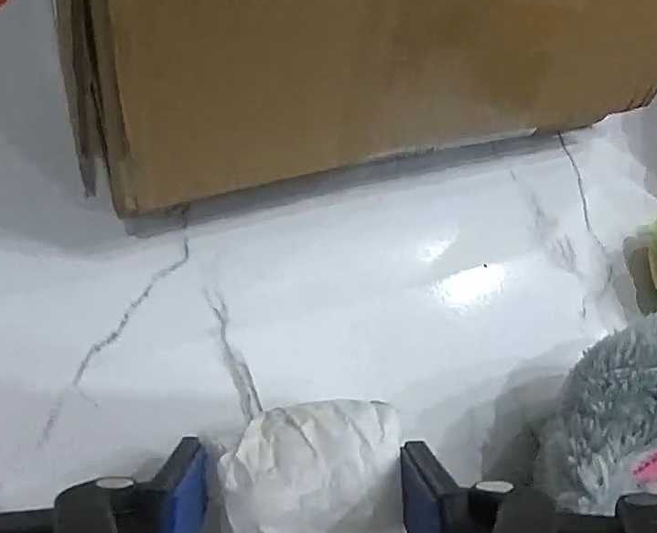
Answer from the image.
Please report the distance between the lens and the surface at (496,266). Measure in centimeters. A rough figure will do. Around 22cm.
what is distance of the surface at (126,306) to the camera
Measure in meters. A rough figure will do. Depth: 0.19m.
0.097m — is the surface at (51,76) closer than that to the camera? No.
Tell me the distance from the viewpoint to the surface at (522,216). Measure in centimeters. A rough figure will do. The camera is 23cm from the surface at (522,216).
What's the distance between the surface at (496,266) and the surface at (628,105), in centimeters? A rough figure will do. Around 8cm.
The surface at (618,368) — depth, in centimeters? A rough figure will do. It's roughly 15cm from the lens.
